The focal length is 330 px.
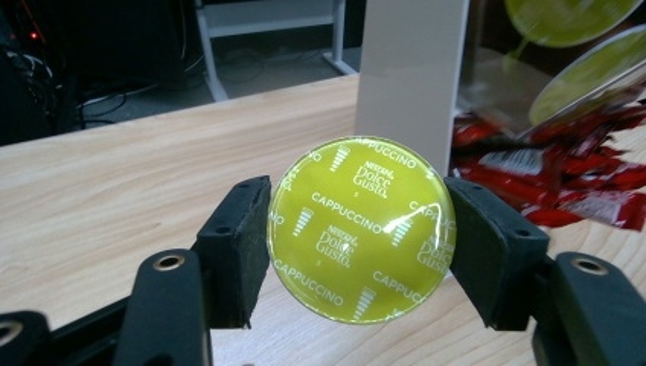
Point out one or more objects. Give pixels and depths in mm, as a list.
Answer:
- coffee capsule (361, 229): 84 mm

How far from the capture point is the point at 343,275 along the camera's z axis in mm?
84

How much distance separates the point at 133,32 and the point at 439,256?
162.0 cm

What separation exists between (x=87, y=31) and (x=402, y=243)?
5.751 ft

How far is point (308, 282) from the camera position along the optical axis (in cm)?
8.5

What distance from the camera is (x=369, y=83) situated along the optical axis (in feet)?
0.79

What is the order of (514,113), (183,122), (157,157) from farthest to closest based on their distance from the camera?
(183,122)
(157,157)
(514,113)

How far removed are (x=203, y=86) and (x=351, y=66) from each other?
33.23 inches

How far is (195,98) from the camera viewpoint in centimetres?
162.8

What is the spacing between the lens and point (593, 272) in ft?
0.20

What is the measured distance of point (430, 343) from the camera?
214 millimetres

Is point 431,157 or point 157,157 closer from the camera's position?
point 431,157

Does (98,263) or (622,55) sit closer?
(622,55)

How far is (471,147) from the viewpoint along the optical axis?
0.615 ft

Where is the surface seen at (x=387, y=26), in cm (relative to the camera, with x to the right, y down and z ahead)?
(4.0, -9.7, 20.3)

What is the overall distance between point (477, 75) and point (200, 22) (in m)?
1.59

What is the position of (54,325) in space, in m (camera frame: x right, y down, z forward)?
(-0.175, 0.093, 0.214)

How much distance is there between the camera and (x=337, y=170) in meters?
0.09
